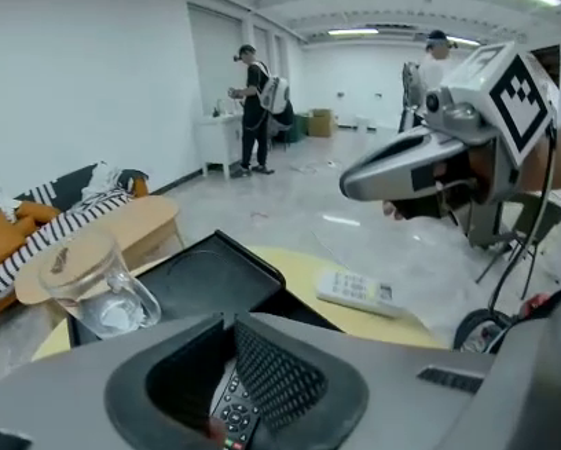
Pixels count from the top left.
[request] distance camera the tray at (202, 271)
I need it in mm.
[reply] about 254 mm
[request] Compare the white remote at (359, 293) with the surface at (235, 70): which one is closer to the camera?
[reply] the white remote at (359, 293)
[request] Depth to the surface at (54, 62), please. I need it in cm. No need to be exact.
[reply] about 79 cm
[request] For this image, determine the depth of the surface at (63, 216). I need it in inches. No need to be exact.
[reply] about 42 in
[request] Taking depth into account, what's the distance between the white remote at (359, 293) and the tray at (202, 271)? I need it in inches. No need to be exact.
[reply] about 9 in
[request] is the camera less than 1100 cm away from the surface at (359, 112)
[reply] yes
